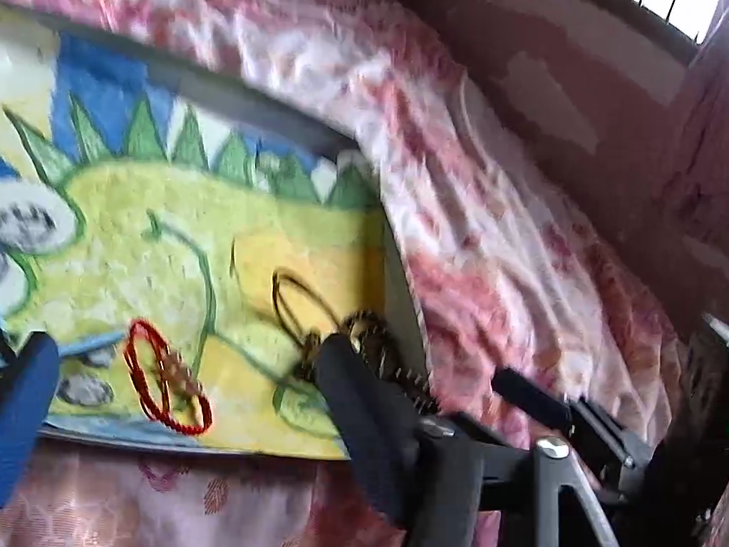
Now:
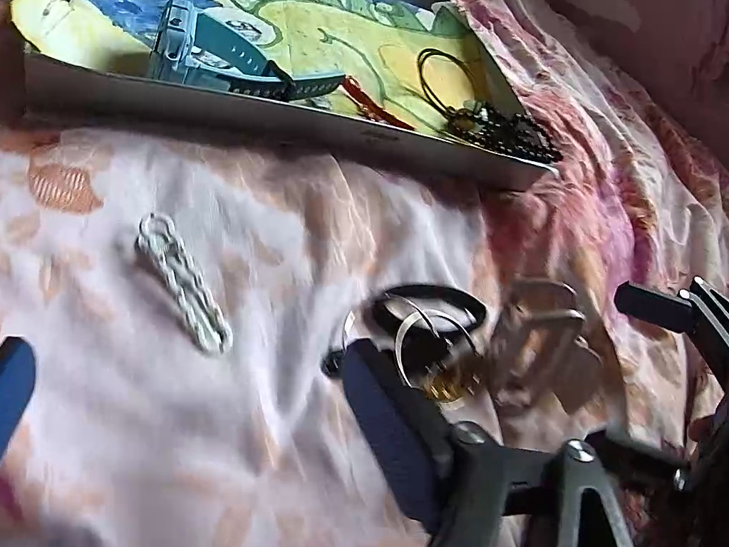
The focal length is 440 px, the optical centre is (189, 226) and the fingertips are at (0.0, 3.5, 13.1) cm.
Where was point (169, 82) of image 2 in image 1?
out of view
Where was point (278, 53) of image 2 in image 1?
[64, 264]
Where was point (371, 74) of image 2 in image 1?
[202, 292]
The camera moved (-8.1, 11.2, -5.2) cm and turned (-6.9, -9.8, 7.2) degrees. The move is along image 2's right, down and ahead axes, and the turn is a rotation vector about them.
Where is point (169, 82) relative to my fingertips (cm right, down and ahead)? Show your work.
Same point in image 1: out of view, so can't triangulate
Estimated depth ≈ 19.0 cm
Right of the camera ≈ -0.9 cm
Down from the camera ≈ -6.5 cm
Offset = (right, down, depth) − fingertips = (-0.9, -6.5, 19.0) − (0.0, 3.5, 13.1) = (-0.9, -10.0, 5.9) cm
Would closing now pinch that exact spot? no
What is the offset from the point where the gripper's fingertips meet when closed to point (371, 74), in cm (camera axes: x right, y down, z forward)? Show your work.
Same point in image 1: (202, 292)
Lens distortion: too large to triangulate
Estimated depth ≈ 28.4 cm
Right of the camera ≈ 13.1 cm
Down from the camera ≈ -10.9 cm
Offset = (right, down, depth) − fingertips = (13.1, -10.9, 28.4) − (0.0, 3.5, 13.1) = (13.1, -14.4, 15.3) cm
Would closing now pinch that exact spot? no
